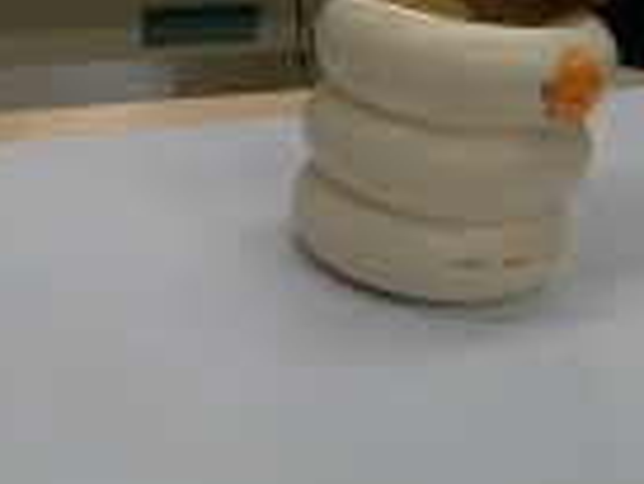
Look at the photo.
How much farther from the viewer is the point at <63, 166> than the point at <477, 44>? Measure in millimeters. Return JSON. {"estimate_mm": 110}
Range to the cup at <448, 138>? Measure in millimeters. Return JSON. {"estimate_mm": 350}
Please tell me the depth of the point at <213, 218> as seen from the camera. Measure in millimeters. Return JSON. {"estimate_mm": 421}
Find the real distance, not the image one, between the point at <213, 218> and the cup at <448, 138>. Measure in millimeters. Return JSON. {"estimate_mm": 114}
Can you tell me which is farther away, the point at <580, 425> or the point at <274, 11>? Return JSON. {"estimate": "point at <274, 11>"}
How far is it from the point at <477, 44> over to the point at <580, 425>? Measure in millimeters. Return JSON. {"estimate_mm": 122}
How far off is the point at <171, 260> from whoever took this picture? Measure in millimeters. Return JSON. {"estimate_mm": 381}
